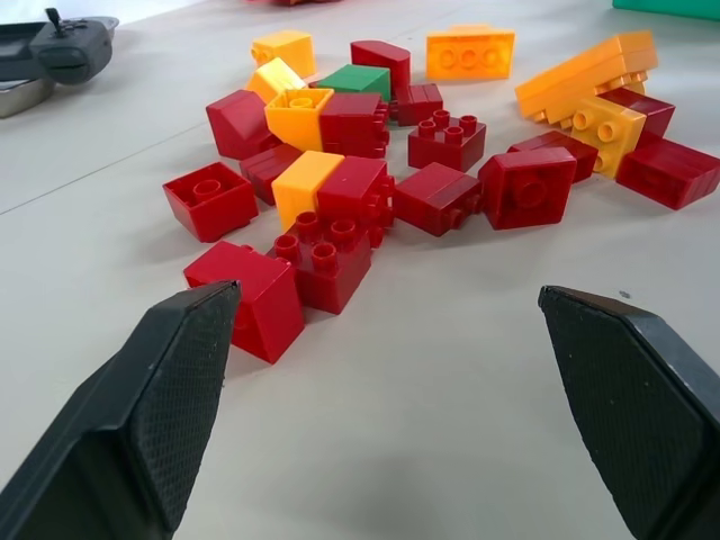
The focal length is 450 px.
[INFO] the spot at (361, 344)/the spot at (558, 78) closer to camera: The spot at (361, 344)
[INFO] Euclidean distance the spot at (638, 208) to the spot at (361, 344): 15 cm
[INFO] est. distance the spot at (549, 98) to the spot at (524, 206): 11 cm
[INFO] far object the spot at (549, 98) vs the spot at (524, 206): The spot at (549, 98)
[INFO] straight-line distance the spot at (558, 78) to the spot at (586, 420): 23 cm
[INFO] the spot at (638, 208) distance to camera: 20 cm
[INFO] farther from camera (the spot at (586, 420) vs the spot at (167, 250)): The spot at (167, 250)
